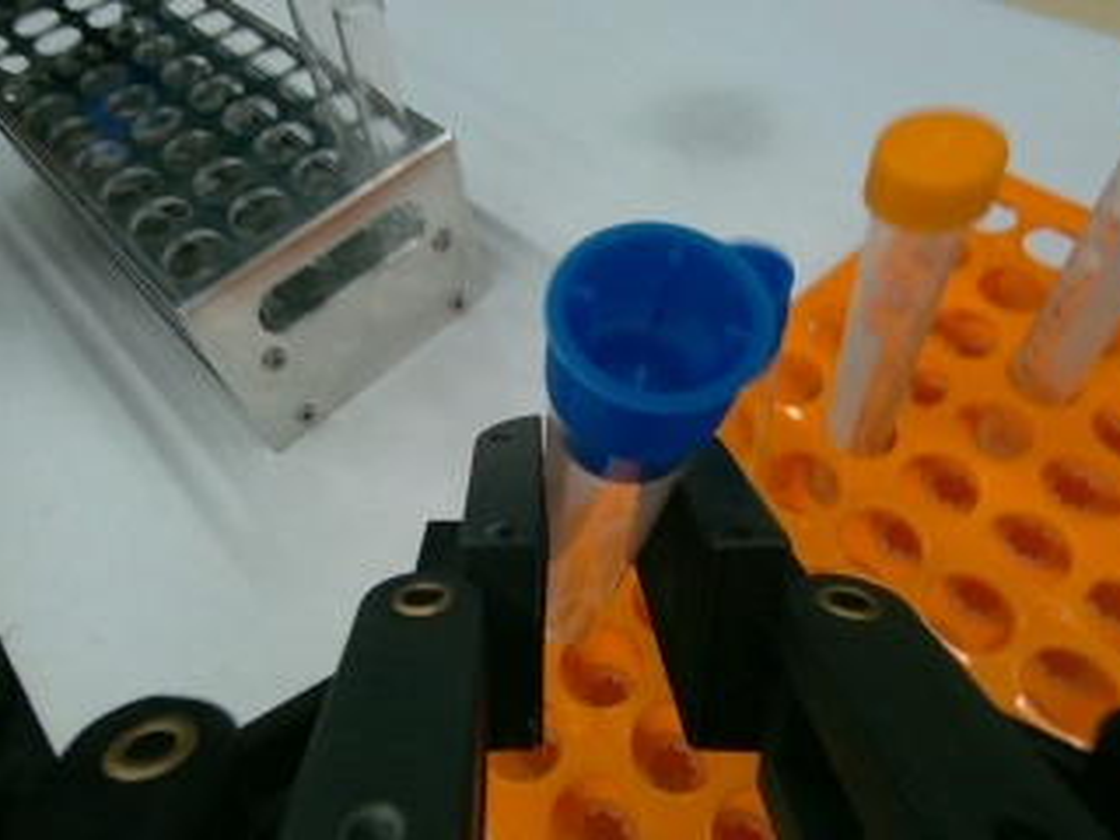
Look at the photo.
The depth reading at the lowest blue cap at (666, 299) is 6.9cm.
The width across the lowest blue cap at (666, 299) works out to 1.9cm.
